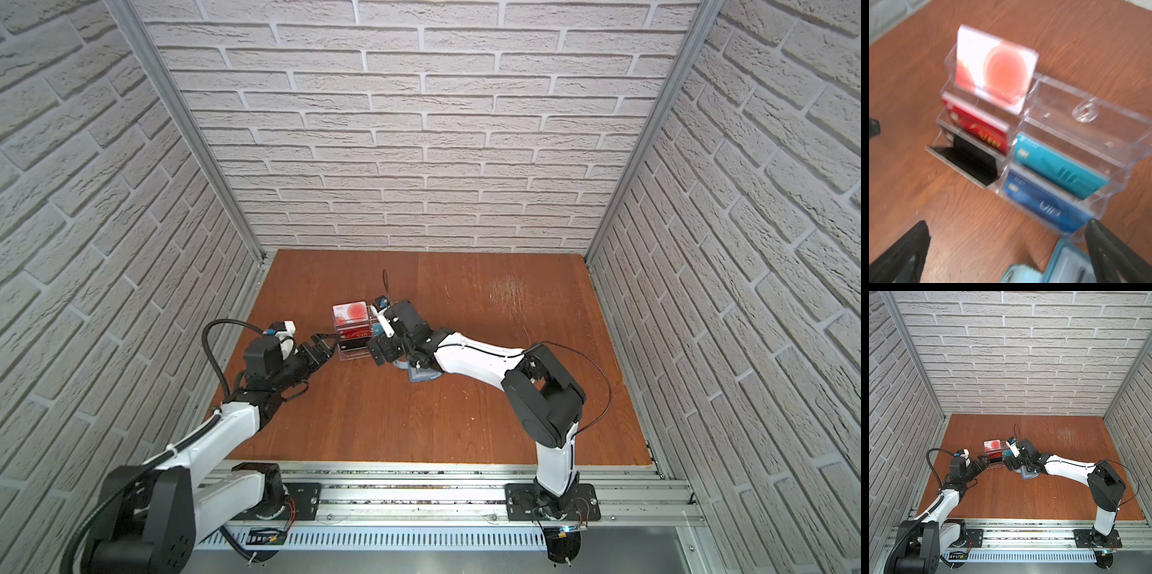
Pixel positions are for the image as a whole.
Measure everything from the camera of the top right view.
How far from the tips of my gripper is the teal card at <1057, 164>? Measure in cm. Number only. 7.9
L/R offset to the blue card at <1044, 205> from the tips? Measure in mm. 41 to the right
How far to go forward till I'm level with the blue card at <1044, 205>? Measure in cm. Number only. 5.8
